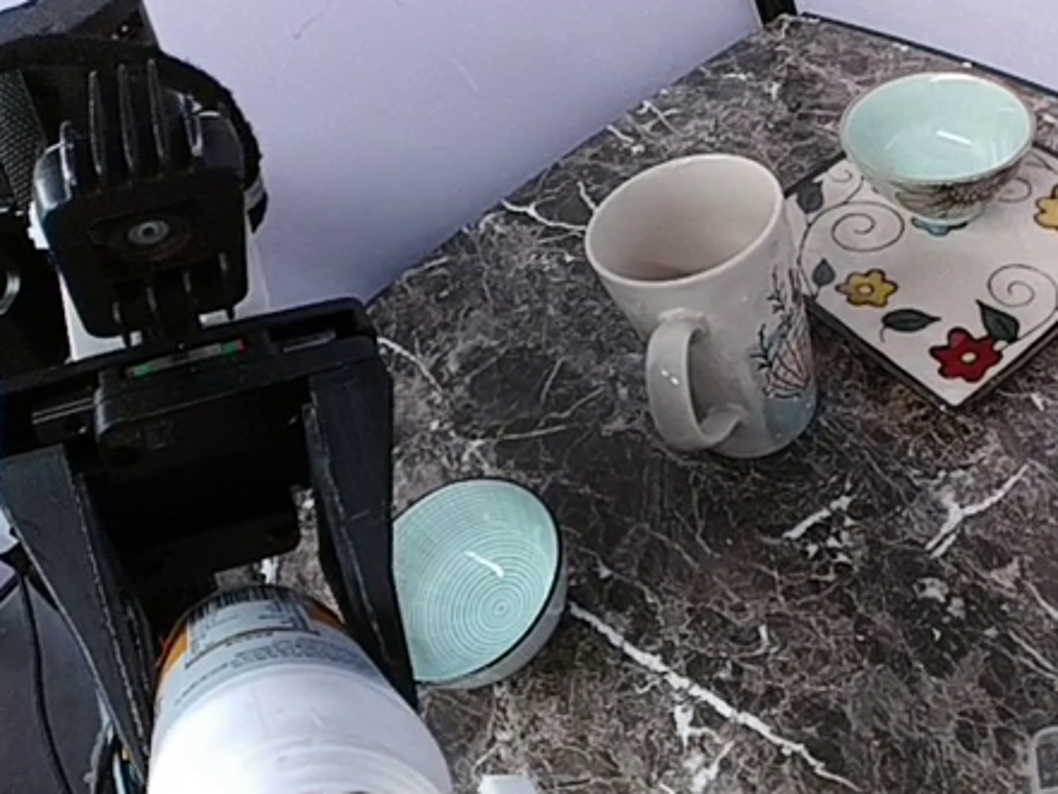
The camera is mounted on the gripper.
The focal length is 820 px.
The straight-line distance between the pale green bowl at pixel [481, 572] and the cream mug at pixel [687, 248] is 0.196 metres.
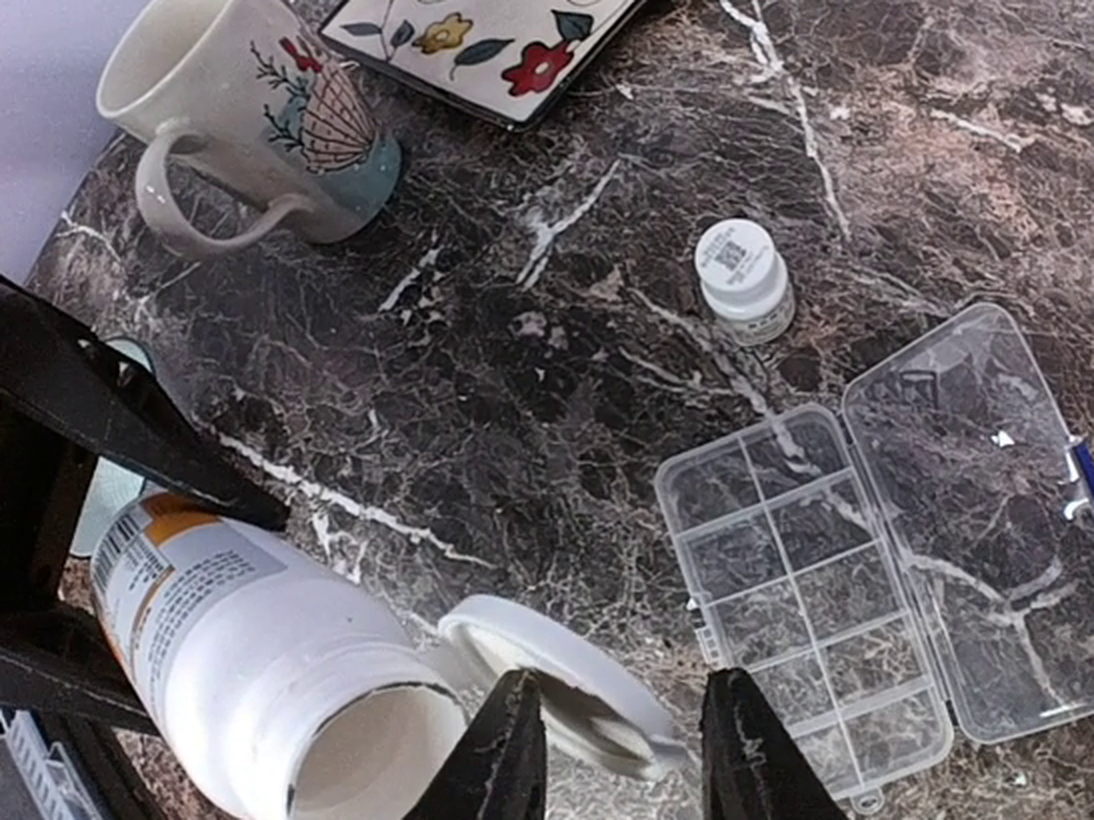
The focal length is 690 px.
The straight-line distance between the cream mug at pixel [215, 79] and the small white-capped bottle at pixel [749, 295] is 0.211 metres.
